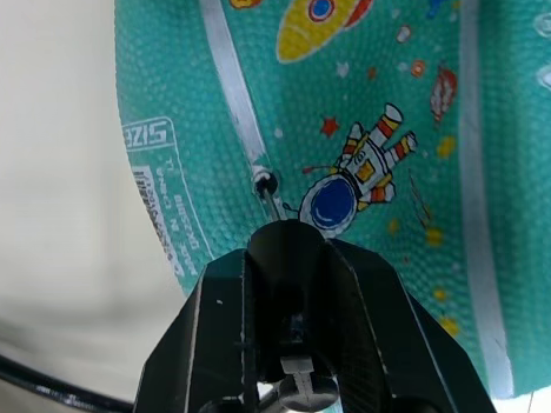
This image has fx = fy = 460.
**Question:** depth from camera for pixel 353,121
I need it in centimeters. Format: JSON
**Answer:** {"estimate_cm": 12.3}

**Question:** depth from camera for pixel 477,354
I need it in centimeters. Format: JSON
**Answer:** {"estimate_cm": 10.9}

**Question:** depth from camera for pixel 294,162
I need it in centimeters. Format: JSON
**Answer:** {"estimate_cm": 12.2}

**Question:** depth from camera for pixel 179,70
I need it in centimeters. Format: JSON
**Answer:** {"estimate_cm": 12.3}

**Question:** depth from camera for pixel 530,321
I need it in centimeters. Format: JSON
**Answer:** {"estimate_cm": 10.6}

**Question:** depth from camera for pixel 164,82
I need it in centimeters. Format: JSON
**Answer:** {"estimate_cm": 12.4}

